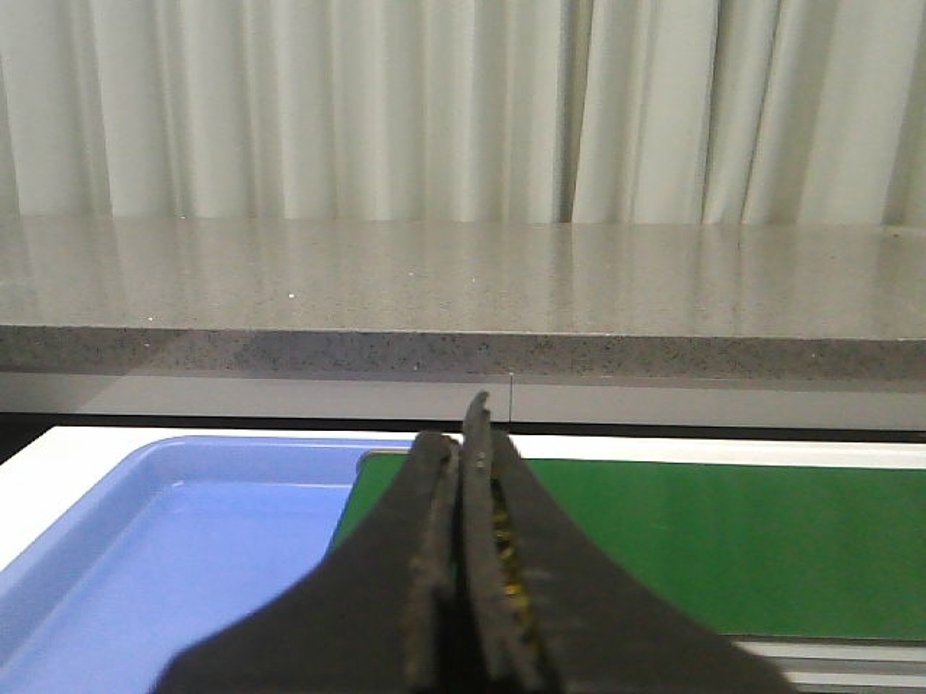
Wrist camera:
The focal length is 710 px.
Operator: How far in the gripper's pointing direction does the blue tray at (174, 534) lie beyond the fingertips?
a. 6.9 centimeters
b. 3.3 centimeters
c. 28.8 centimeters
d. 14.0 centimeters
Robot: c
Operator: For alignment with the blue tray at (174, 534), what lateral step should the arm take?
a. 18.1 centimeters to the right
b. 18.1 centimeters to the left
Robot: b
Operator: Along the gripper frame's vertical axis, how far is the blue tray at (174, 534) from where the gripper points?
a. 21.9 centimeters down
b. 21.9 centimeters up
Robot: a
